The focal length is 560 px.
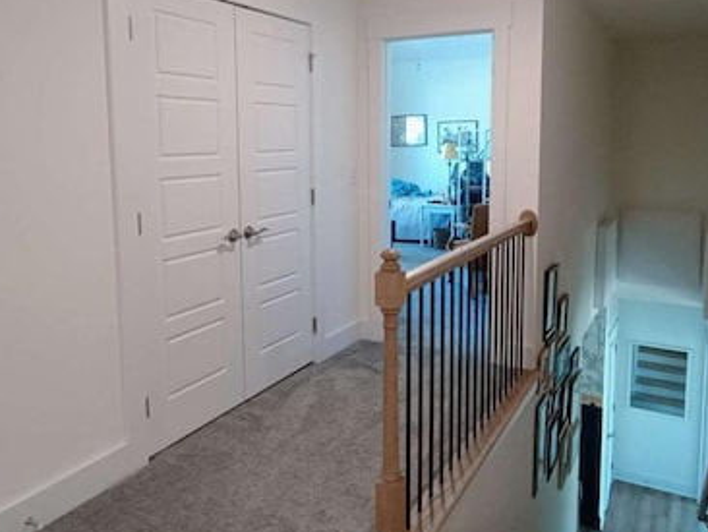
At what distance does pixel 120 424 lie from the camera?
2.52 meters

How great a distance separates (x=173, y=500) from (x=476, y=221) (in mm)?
3971

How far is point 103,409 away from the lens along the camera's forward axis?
96.6 inches

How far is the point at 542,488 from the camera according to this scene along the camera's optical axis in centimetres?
392

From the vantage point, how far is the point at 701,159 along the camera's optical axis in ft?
17.7

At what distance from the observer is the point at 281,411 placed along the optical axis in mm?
3042

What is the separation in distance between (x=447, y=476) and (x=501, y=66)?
7.26 ft

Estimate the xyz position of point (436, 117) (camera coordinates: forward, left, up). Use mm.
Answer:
(8919, -1371, 2487)

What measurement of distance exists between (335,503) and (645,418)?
581cm

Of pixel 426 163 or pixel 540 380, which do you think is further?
pixel 426 163

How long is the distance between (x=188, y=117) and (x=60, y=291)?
921mm

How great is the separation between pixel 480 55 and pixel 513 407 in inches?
237

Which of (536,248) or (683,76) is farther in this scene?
(683,76)

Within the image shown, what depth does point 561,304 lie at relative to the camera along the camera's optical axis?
12.8 feet

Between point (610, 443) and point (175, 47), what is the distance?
6.51 m

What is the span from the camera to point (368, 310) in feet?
13.2

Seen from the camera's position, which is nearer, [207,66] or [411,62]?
[207,66]

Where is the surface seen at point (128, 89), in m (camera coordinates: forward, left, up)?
(2.32, 0.92, 0.74)

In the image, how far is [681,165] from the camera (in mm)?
5505

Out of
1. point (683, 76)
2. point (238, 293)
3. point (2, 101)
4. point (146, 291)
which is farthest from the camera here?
point (683, 76)

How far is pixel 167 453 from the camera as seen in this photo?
270 cm

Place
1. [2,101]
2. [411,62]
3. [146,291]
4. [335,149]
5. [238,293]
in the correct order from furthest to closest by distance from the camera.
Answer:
1. [411,62]
2. [335,149]
3. [238,293]
4. [146,291]
5. [2,101]

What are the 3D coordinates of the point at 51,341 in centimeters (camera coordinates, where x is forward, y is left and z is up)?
(223, 111, -26)
